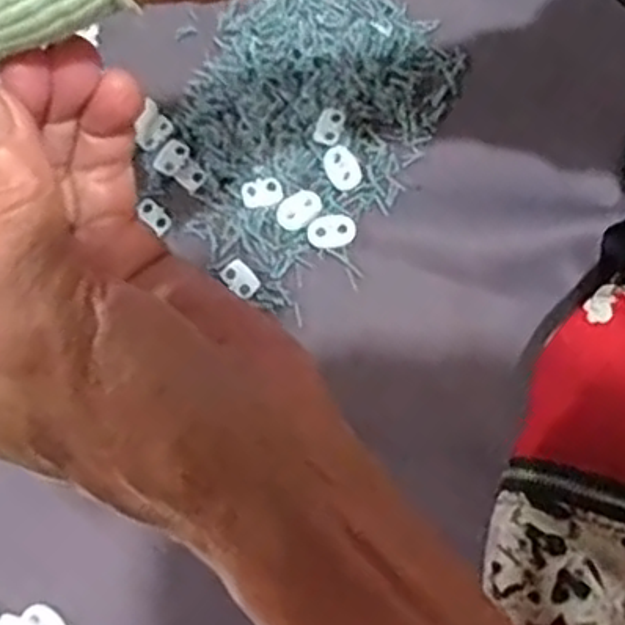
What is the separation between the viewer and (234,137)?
1.462 ft

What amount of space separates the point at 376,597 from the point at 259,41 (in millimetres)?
301

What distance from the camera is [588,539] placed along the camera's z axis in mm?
343

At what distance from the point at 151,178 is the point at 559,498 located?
0.780 feet

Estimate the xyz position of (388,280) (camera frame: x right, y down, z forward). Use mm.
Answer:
(36, -16, 433)

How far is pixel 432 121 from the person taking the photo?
0.445m

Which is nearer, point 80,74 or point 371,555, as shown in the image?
point 80,74

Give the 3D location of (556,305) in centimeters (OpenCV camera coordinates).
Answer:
(11.2, -0.4, 42.0)

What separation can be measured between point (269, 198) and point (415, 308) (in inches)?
3.37

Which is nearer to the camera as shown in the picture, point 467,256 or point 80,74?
point 80,74

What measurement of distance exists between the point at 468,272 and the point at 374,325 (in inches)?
1.98

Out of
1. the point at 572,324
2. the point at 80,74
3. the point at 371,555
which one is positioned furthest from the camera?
the point at 572,324

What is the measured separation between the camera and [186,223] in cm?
44.4

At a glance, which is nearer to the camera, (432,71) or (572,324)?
(572,324)

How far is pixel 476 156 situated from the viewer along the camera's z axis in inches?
17.33

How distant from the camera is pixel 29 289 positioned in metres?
0.191

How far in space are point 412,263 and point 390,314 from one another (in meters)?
0.026

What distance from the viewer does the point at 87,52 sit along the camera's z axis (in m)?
0.211

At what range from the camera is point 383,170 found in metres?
0.441

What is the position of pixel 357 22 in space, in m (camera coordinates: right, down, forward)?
(0.022, -0.144, 0.446)

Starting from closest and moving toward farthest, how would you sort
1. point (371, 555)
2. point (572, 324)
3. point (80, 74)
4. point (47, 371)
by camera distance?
point (47, 371) < point (80, 74) < point (371, 555) < point (572, 324)

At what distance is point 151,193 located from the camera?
0.448 metres

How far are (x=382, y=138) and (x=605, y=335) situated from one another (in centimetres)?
14.4
